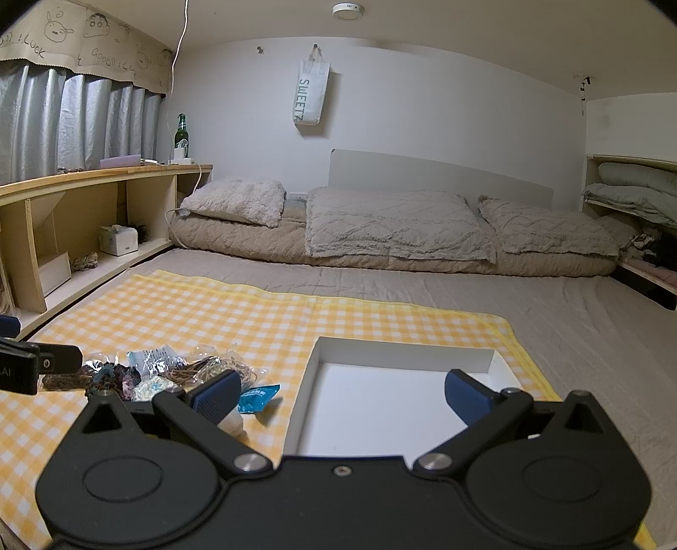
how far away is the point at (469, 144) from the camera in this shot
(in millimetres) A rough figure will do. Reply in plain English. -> Its depth is about 1262 mm.
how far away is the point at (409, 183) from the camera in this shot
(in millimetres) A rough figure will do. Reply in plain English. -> Its depth is about 1332 mm.
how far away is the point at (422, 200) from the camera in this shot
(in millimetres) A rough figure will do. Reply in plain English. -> Its depth is about 1211 mm.
